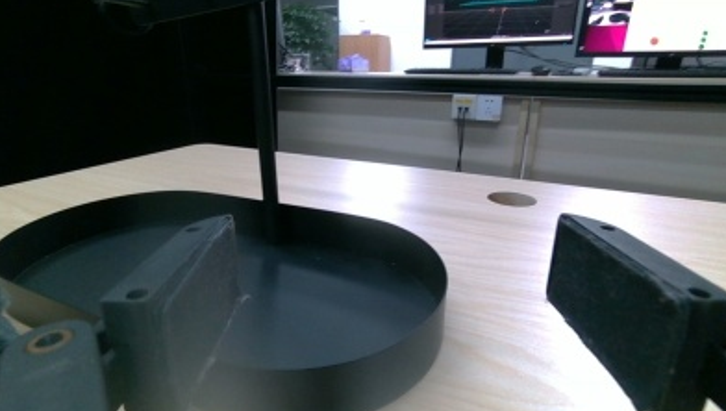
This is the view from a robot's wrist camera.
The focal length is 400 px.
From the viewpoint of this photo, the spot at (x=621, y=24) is 55.2 inches away.
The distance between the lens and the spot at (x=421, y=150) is 59.9 inches.
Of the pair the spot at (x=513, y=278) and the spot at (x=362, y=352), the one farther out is the spot at (x=513, y=278).
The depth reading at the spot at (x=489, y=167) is 56.1 inches.
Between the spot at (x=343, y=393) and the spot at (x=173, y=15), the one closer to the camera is the spot at (x=343, y=393).
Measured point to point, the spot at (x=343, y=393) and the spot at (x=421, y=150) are 55.6 inches apart.
